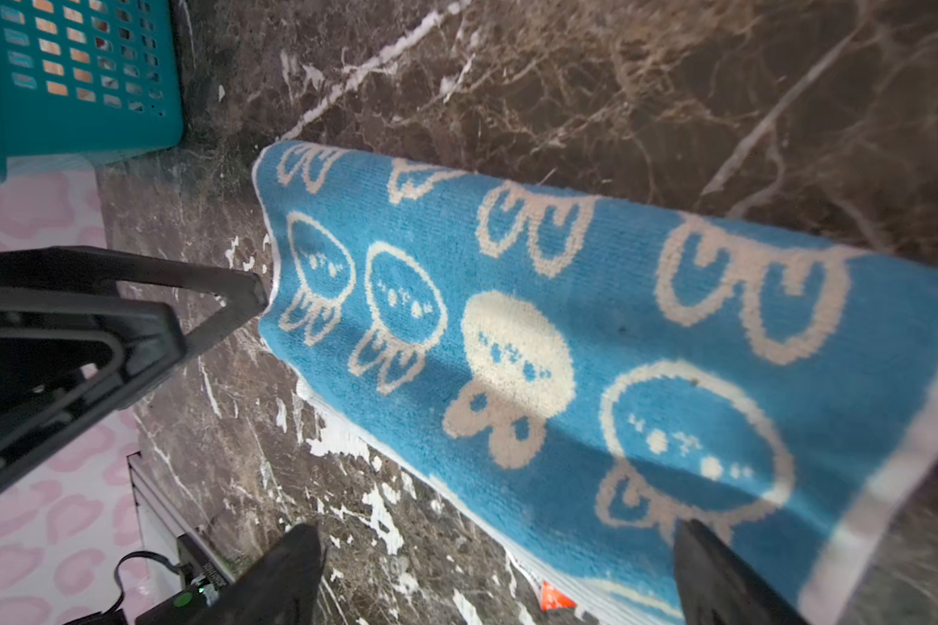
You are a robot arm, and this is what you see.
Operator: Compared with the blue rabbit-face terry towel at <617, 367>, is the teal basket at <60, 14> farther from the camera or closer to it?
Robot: Farther
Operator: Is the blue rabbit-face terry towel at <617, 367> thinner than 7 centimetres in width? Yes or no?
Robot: No
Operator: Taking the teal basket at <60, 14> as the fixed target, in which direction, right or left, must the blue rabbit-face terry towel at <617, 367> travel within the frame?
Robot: Left
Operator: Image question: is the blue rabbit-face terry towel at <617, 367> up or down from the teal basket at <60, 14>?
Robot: Down
